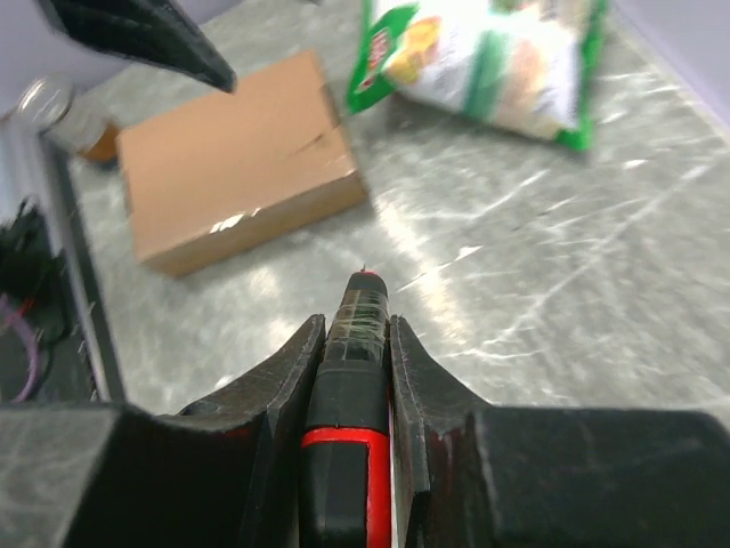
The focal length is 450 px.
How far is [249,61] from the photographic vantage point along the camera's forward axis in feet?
2.03

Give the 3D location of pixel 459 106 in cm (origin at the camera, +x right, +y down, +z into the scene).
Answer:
(9.0, -17.4, 47.2)

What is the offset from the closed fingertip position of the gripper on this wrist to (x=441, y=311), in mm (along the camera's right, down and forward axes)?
(76, 23, 315)

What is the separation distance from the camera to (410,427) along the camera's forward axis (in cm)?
7.2

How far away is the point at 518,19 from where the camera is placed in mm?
443

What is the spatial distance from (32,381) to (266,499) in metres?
0.62

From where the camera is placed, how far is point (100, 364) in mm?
533

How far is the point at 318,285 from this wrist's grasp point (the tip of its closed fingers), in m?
0.36

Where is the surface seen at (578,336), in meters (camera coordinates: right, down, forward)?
(0.198, 0.062, 0.430)

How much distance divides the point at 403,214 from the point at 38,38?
1.867ft

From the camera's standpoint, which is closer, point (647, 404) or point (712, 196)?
point (647, 404)

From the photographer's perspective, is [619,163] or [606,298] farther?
[619,163]

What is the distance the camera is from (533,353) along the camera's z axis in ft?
1.43

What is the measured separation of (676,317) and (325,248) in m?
0.36

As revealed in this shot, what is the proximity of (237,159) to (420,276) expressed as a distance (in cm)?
24.0

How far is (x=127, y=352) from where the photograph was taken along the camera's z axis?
20.84 inches

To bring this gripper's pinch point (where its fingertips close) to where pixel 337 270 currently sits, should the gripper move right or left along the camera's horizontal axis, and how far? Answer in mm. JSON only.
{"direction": "left", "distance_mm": 36}

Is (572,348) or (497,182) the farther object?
(497,182)

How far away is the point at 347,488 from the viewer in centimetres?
8.6

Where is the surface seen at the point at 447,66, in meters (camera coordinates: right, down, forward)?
(0.073, -0.203, 0.443)

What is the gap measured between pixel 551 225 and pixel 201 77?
36.9 cm

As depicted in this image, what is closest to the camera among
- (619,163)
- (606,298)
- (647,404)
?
(647,404)

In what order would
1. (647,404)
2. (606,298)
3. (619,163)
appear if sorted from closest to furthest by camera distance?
(647,404), (606,298), (619,163)

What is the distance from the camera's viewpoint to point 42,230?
1.985 ft

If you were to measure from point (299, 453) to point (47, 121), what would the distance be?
596mm

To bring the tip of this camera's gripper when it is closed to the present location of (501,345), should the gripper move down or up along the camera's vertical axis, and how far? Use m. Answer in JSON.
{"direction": "down", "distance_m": 0.055}

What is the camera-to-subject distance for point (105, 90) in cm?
66.5
